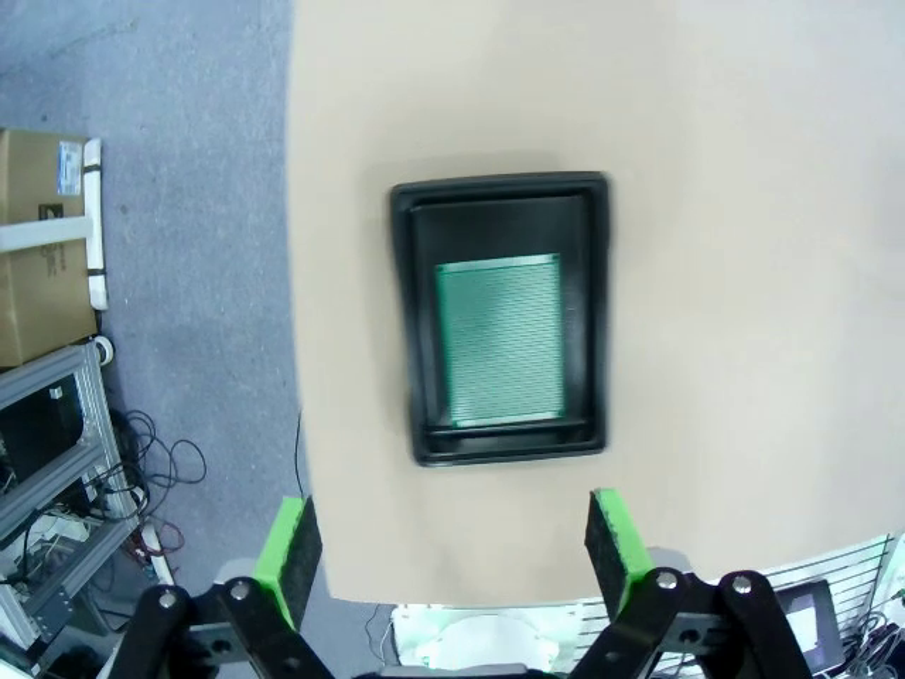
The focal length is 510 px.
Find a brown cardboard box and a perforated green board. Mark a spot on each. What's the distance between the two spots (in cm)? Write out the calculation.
Brown cardboard box: at (45, 304), depth ≈ 103.0 cm
Perforated green board: at (501, 304), depth ≈ 34.3 cm
Offset across the image ≈ 110.9 cm
Depth offset = 103.0 − 34.3 = 68.7 cm
Distance = √(offset across the image² + depth offset²) = √(110.9² + 68.7²) = 130.5 cm
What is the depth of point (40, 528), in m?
1.30
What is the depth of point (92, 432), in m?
1.18
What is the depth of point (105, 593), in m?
1.59
